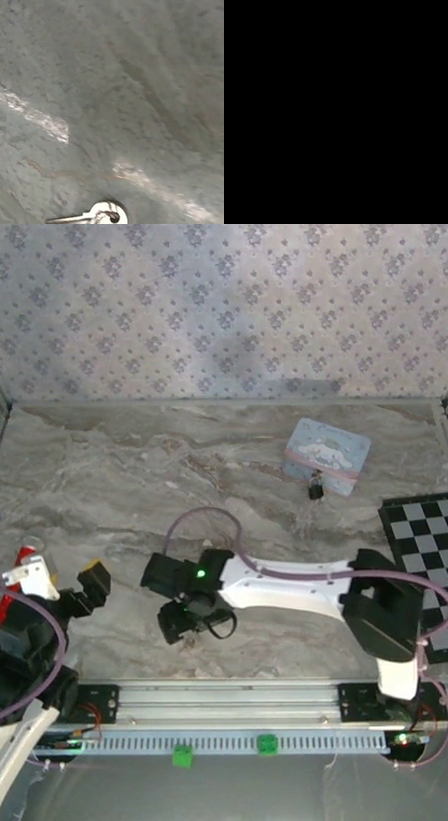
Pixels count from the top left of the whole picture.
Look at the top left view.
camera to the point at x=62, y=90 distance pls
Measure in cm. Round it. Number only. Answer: 13
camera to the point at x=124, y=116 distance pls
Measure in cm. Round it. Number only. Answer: 13
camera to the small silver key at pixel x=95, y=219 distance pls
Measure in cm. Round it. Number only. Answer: 14
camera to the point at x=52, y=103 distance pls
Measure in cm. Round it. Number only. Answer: 14
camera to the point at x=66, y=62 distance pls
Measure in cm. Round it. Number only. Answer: 13
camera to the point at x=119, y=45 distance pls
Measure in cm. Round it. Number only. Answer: 13
